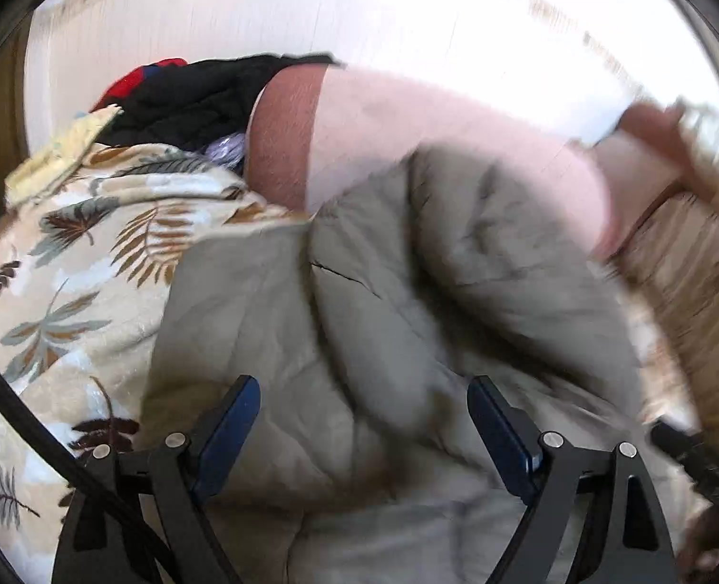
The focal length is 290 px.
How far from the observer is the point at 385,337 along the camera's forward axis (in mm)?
142

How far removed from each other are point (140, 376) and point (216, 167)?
1.086 feet

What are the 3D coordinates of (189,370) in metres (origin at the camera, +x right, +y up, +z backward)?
(-0.089, -0.041, -0.131)

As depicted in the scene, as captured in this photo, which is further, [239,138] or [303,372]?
[239,138]

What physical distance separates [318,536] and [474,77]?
0.808m

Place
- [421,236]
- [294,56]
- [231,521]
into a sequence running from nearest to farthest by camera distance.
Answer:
[231,521] < [421,236] < [294,56]

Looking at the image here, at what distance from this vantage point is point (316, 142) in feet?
1.186

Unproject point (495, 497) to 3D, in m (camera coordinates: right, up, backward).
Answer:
(0.089, -0.134, -0.141)

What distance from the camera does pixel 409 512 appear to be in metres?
0.128

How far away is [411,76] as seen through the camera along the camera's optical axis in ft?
1.712

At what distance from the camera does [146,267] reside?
0.247m

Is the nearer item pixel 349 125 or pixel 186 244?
pixel 186 244

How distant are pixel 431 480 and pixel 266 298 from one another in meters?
0.130

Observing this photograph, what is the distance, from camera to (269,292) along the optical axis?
16.3cm

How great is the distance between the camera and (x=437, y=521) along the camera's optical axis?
12.6 cm

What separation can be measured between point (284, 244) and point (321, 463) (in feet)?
0.432

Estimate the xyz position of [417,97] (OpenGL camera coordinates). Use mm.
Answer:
(90, 309, -384)

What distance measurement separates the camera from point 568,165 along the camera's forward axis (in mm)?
441

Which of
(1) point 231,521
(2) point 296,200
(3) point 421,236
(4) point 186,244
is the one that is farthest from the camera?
(2) point 296,200

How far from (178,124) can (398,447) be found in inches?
20.96

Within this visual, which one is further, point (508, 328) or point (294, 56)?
point (294, 56)

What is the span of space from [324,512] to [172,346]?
0.400ft

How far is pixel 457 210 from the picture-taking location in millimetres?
173
